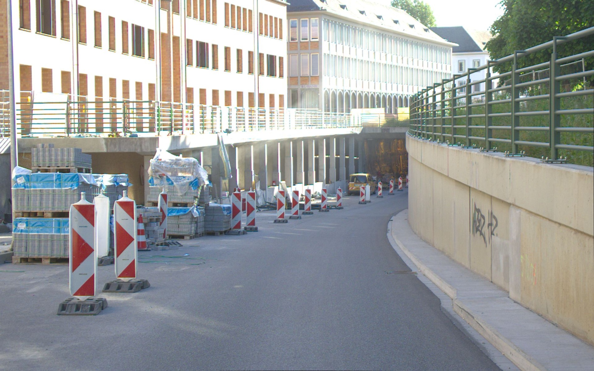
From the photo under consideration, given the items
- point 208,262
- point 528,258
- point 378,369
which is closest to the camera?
point 378,369

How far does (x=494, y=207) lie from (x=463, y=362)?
557 cm

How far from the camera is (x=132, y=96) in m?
67.4

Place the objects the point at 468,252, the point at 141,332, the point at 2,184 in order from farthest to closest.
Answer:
the point at 2,184 > the point at 468,252 > the point at 141,332

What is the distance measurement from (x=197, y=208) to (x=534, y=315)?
55.0 ft

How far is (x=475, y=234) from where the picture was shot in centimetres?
1586

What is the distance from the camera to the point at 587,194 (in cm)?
866

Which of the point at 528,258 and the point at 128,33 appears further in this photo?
the point at 128,33

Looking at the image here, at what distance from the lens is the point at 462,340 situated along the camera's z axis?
32.6 feet

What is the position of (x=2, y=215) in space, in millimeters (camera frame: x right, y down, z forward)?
(-9585, 1107, 34759)

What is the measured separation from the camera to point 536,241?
10.7 m

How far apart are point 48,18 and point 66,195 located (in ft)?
118

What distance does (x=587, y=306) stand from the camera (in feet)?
28.6

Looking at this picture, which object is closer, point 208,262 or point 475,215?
point 475,215

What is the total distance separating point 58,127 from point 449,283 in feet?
110

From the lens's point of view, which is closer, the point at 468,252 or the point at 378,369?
the point at 378,369

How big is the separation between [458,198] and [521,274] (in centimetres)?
687

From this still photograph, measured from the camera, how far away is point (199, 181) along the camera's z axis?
2713 centimetres

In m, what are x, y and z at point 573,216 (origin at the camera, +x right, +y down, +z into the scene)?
(2.39, 0.30, 9.12)

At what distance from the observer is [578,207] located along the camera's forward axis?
8.94m

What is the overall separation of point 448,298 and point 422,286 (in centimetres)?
152

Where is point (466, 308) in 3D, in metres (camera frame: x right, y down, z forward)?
(1.85, 1.36, 11.40)

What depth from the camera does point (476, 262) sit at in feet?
52.0
